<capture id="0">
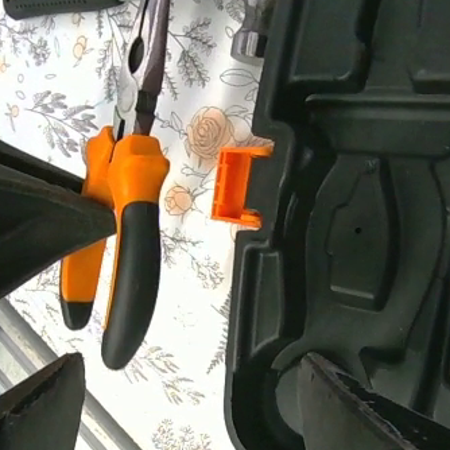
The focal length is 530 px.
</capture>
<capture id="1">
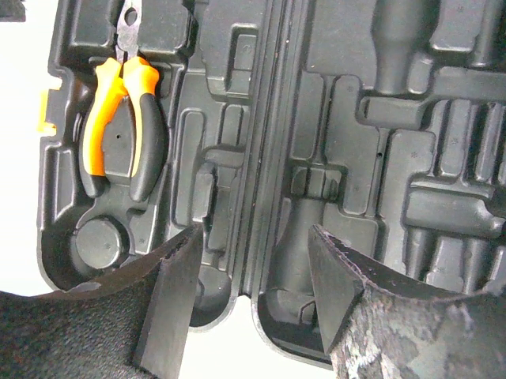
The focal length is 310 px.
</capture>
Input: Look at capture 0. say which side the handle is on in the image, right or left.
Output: left
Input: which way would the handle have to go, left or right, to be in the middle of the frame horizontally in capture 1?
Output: right
